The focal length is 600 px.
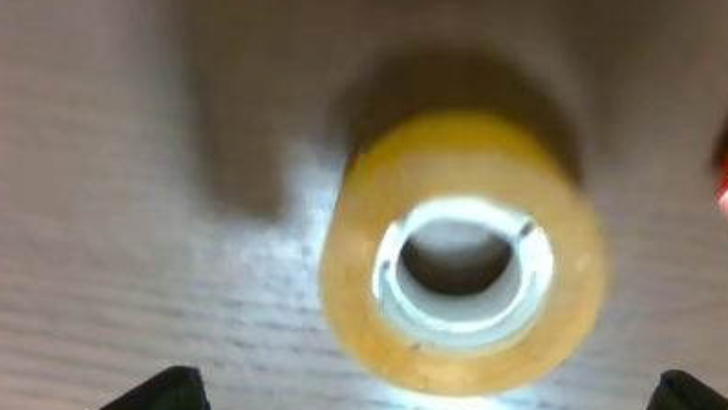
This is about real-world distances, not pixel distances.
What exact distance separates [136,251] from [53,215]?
18 mm

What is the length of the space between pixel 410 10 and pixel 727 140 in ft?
0.237

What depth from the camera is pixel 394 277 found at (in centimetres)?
11.8

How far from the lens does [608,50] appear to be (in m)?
0.113

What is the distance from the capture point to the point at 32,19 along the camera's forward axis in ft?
0.387

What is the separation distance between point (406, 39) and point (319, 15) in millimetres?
17

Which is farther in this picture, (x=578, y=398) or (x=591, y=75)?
(x=578, y=398)

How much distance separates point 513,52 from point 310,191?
0.051 meters

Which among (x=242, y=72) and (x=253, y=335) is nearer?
(x=242, y=72)

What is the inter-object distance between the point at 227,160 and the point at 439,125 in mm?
45

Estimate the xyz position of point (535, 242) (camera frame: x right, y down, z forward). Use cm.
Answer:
(3.3, 0.7, 11.2)

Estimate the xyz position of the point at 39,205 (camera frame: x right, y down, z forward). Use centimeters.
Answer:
(-6.9, 0.0, 13.3)

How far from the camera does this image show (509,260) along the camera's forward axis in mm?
131

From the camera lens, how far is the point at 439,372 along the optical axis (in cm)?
12.0

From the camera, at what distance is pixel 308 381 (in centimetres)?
14.8

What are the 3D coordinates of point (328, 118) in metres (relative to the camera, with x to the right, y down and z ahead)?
(-0.007, -0.018, 0.122)

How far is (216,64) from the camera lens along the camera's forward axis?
120 mm

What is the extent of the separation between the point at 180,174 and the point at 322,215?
0.031m

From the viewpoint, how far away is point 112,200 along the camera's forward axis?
0.433 ft

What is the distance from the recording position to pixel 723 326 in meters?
0.136
